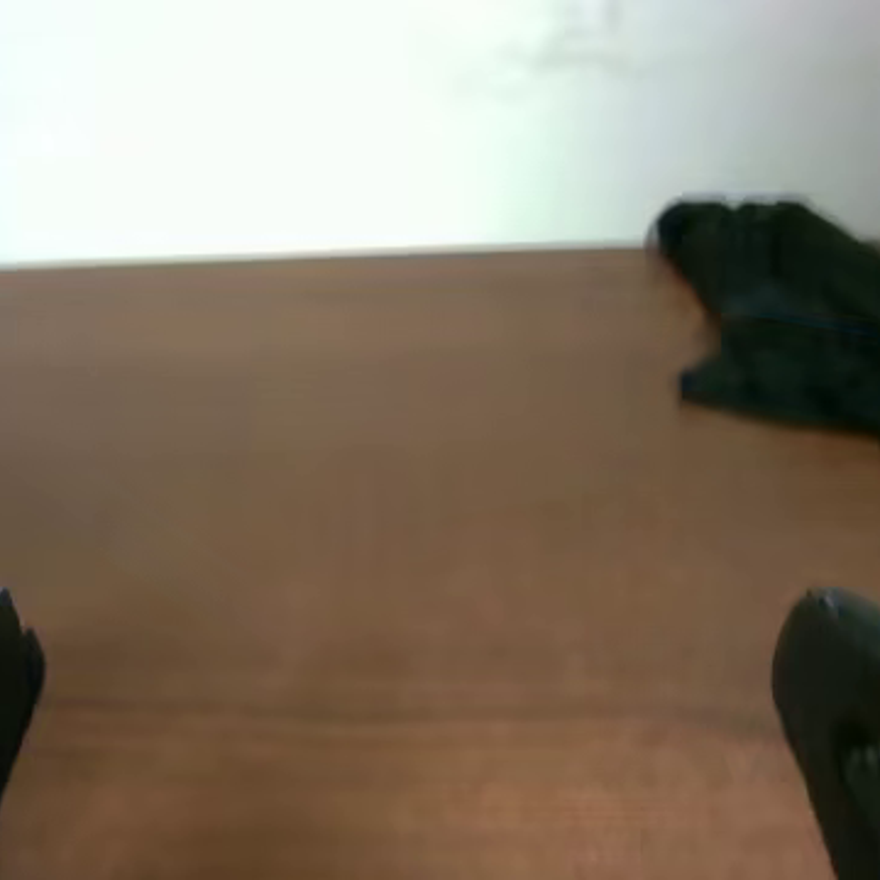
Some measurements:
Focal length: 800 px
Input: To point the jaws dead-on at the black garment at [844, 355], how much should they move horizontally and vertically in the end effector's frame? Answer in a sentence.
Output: To center the black garment at [844, 355] on the tool axis, the gripper moves 241 millimeters right and 68 millimeters down.
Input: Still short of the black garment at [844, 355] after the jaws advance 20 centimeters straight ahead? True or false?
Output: True
